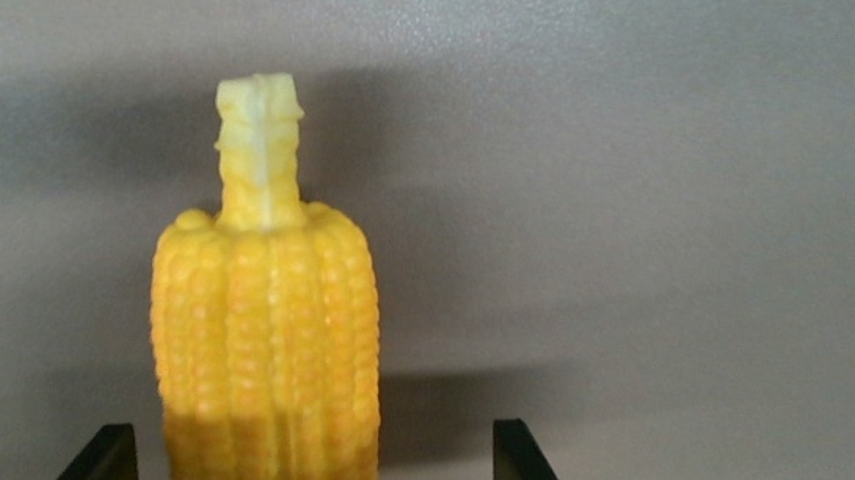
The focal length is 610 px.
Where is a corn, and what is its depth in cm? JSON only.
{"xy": [264, 295], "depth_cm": 12.0}
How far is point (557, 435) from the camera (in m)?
0.169
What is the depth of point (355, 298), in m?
0.127
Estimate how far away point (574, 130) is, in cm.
14.9
